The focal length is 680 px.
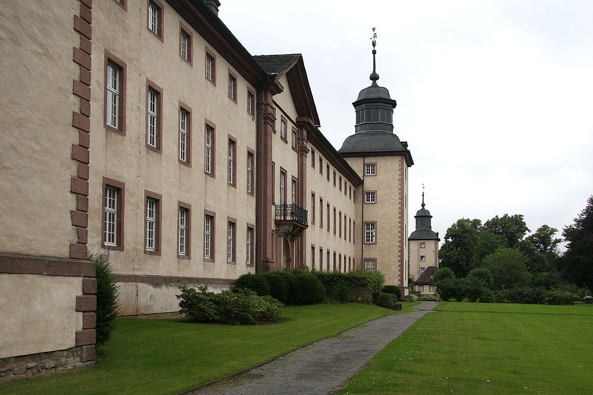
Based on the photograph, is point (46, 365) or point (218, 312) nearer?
point (46, 365)

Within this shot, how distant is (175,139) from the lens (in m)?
22.1

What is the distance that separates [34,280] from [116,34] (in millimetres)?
10343

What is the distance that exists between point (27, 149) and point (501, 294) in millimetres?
55685

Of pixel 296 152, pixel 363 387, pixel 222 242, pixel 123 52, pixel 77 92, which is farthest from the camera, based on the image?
pixel 296 152

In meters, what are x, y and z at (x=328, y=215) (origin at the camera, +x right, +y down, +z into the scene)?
(2.43, 1.33, 51.00)

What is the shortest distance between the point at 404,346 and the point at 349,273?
882 inches

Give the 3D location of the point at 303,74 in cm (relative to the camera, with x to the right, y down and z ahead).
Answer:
(39, -683, 3791)

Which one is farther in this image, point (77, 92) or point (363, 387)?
point (77, 92)

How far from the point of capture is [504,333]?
20.6 metres

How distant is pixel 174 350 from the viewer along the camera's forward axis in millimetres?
13062

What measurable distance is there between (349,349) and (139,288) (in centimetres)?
719

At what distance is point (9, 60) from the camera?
9.84 meters

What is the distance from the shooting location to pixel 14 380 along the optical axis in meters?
9.40

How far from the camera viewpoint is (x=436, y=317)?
28734 mm

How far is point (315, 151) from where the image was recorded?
152 ft

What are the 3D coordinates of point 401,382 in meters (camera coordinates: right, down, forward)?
(1.54, 2.71, 9.99)

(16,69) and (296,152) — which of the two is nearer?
(16,69)

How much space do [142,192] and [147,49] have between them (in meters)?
4.37

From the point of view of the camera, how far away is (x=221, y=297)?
774 inches

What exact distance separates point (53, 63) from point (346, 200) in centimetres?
4956

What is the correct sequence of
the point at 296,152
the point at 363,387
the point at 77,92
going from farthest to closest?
the point at 296,152 → the point at 77,92 → the point at 363,387

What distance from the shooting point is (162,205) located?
2089cm
